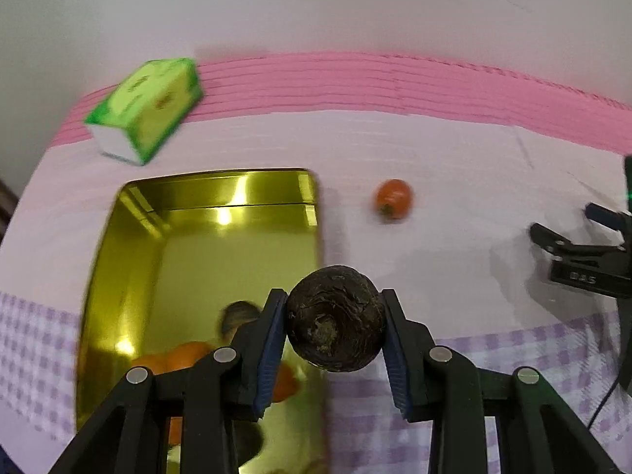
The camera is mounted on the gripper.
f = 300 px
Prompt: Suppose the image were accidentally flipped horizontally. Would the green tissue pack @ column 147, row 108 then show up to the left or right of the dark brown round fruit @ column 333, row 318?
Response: right

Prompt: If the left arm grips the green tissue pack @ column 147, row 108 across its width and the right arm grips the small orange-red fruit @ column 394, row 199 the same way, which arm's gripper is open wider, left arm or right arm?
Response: left arm

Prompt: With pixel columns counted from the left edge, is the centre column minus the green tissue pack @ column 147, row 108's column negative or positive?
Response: positive

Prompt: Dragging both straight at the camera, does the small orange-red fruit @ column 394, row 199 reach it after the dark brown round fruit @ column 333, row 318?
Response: yes

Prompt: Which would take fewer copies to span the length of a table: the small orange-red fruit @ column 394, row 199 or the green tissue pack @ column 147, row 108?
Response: the green tissue pack

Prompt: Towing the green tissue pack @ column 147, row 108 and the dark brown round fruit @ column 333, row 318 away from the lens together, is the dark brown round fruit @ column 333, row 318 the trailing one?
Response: yes

